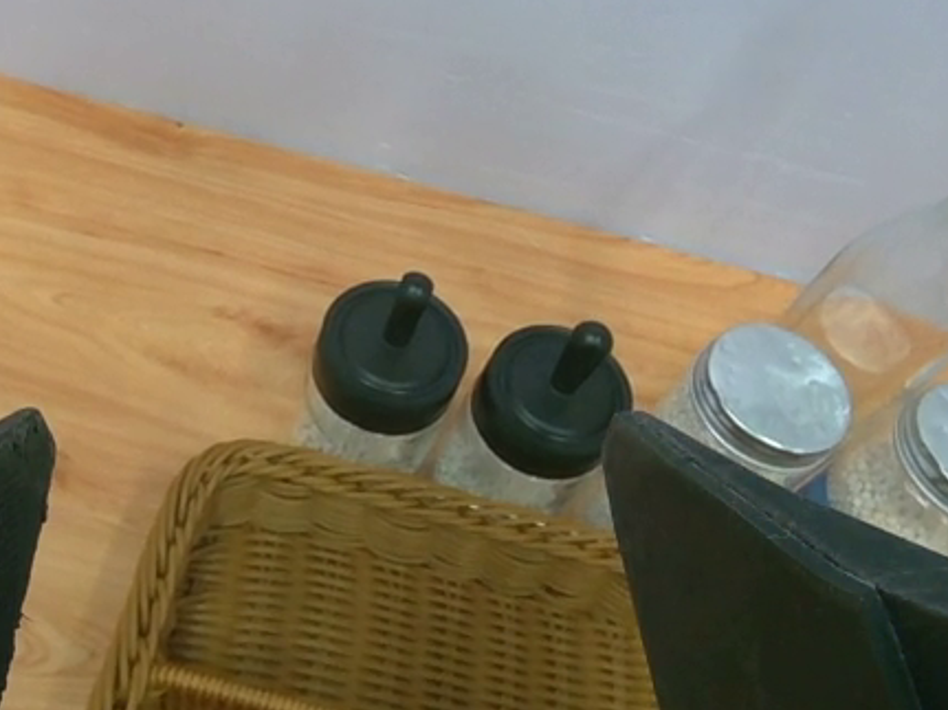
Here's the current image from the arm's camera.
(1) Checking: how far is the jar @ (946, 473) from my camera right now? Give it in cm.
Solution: 34
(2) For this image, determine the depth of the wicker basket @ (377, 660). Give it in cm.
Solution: 41
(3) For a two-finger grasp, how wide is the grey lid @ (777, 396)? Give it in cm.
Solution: 5
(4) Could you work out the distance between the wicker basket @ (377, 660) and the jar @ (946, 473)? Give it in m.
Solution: 0.24
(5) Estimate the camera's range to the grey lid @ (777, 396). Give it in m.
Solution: 0.35
